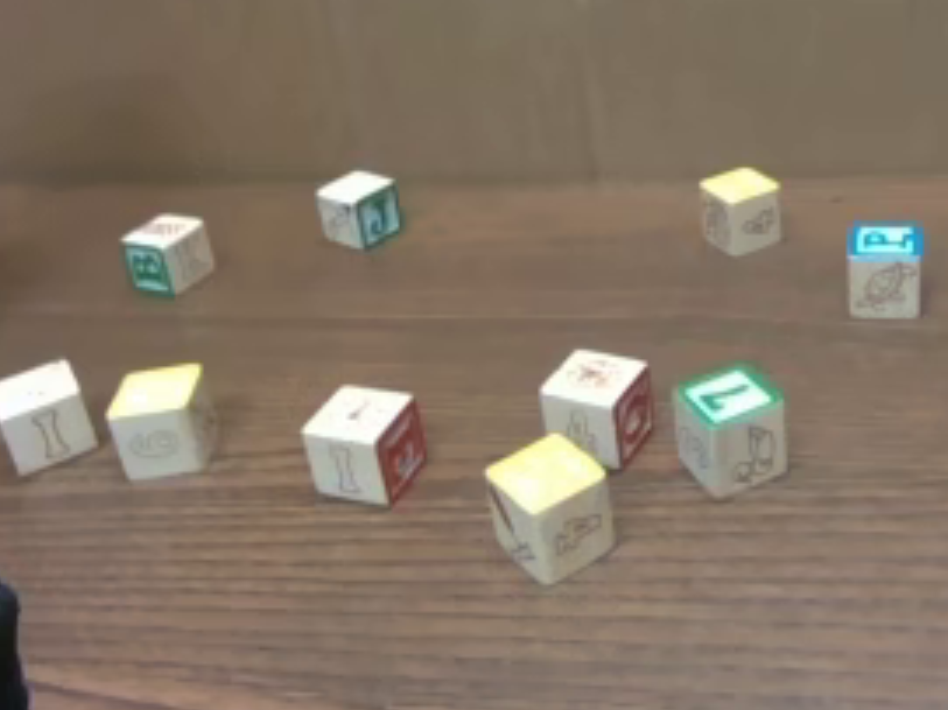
Prompt: Width of the wooden cube located at x=547, y=480 greater than 0.02m? Reply YES or NO.
Response: YES

Prompt: how far is it the pale cube located at x=596, y=396 to the blue-faced cube located at x=883, y=243
Tell me briefly.
Response: approx 0.151m

